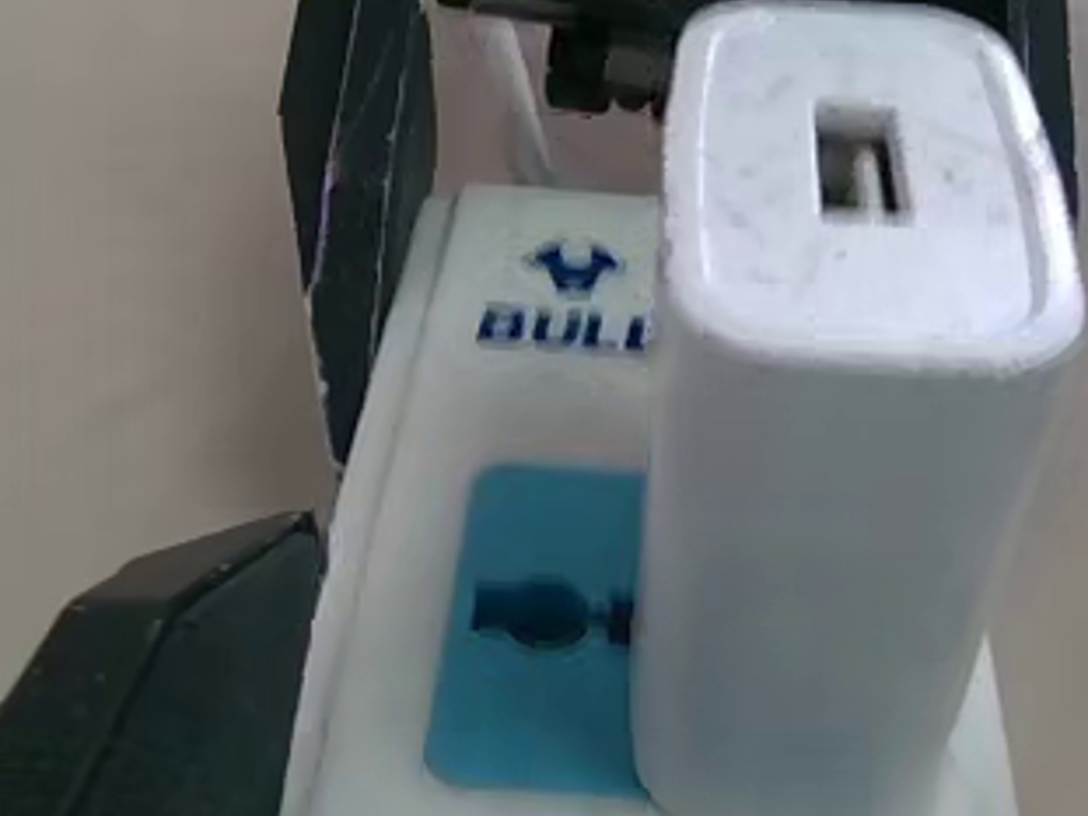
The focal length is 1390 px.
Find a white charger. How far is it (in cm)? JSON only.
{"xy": [869, 320], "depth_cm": 8.0}
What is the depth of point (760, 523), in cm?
8.7
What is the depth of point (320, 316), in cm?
14.7
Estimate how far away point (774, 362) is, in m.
0.079
